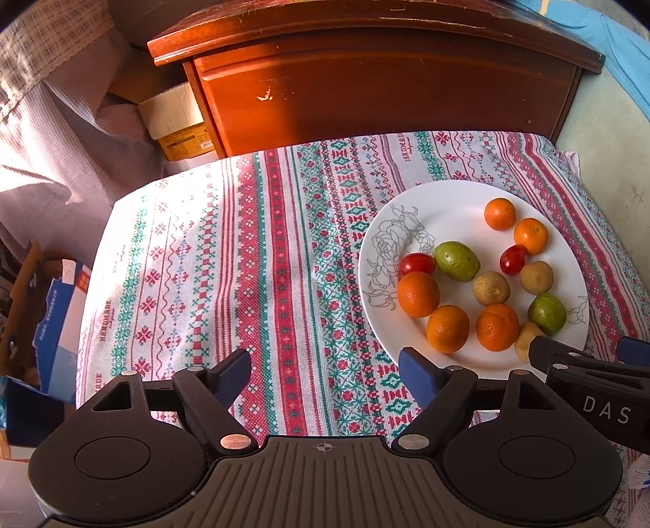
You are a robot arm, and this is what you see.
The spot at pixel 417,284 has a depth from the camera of 19.1 cm.
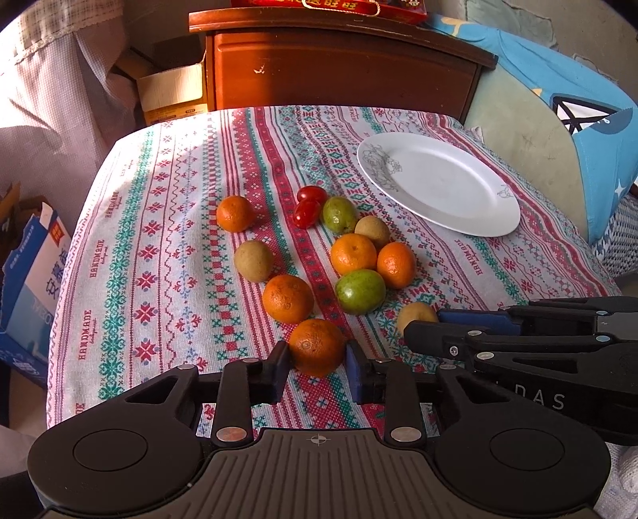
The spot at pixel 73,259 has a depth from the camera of 19.0 cm.
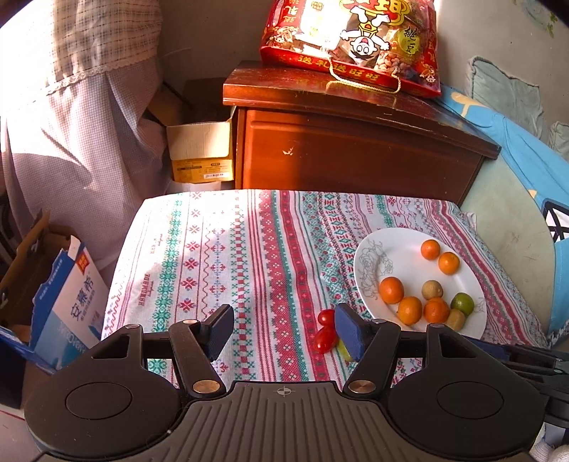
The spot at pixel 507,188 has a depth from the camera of 35.1 cm.
